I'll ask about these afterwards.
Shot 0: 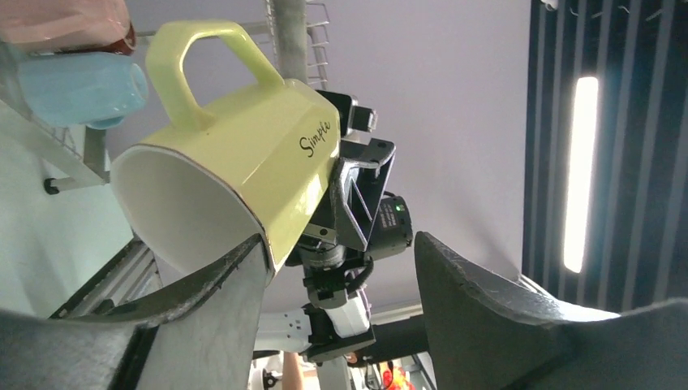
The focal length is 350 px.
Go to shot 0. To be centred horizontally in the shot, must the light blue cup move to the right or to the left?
right
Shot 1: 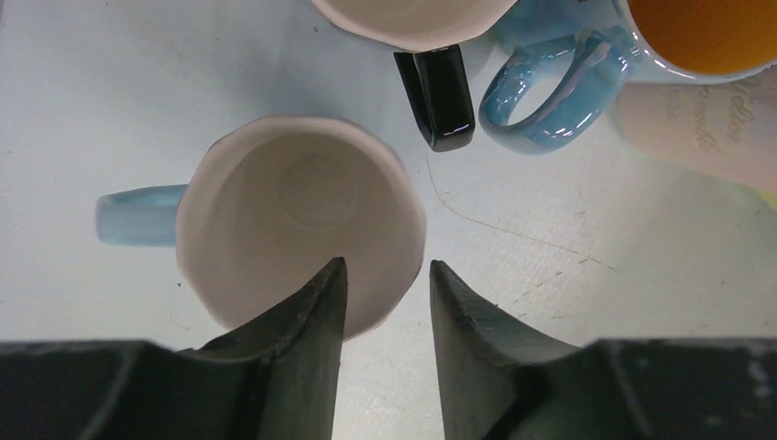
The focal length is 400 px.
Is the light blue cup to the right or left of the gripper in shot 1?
right
